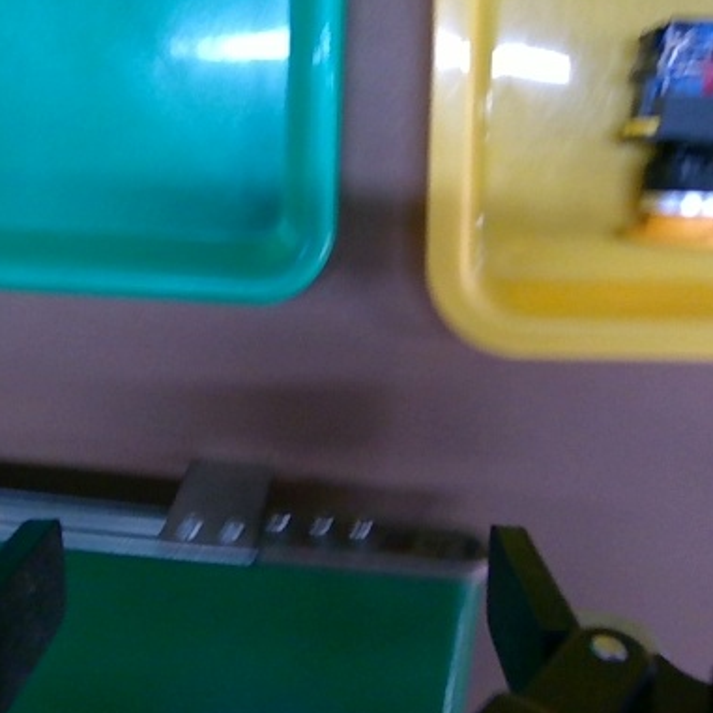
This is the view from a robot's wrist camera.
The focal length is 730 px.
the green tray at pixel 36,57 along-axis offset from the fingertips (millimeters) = 132
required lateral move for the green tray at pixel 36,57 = left
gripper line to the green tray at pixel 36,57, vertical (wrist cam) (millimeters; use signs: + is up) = 132
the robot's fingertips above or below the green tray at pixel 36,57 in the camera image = below
